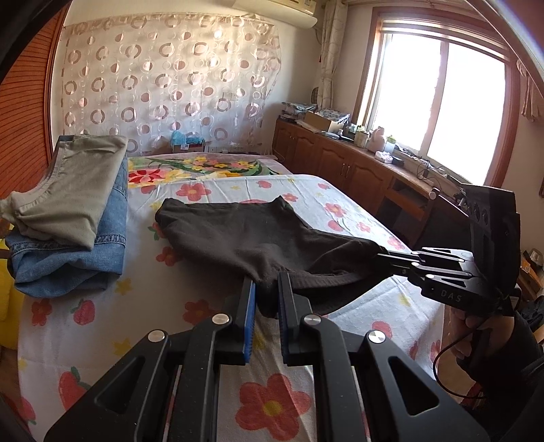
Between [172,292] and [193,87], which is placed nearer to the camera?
[172,292]

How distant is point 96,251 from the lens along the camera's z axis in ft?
0.510

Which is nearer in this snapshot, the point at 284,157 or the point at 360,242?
the point at 360,242

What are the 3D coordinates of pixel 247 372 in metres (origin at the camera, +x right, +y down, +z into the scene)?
(-0.017, 0.124, 0.151)

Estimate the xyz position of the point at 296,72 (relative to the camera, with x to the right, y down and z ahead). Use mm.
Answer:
(310, -1619, 1710)

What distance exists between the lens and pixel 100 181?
0.608 ft

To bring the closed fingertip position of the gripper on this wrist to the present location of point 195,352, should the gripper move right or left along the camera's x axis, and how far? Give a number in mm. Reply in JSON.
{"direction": "left", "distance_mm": 23}

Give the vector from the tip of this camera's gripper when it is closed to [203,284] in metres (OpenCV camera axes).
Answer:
(-0.069, 0.026, 0.088)

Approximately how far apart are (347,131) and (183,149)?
1.410 metres

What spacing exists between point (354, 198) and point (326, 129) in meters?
0.640

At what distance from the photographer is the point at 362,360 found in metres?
0.060

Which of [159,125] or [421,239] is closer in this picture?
[421,239]

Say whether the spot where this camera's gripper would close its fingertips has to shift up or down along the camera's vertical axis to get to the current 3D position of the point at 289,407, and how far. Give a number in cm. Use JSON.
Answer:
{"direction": "down", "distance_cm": 11.4}

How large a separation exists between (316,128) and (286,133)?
0.367 m

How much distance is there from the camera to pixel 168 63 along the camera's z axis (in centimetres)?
119.9

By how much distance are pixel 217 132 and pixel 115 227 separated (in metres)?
1.872

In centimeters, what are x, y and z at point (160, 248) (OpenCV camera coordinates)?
(-13.7, 2.5, 24.6)

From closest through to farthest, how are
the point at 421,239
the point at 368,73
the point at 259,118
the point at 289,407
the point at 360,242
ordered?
the point at 289,407
the point at 360,242
the point at 421,239
the point at 368,73
the point at 259,118

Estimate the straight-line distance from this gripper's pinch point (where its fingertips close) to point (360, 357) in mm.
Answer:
79

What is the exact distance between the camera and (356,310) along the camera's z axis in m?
0.226

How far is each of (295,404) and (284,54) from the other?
2343mm

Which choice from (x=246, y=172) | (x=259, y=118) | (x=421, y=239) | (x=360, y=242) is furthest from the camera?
(x=259, y=118)

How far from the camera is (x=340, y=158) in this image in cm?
145.4

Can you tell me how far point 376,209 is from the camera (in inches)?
50.46

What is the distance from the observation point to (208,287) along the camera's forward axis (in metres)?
0.218

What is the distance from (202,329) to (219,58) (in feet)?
6.729

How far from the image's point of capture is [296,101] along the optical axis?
1924mm
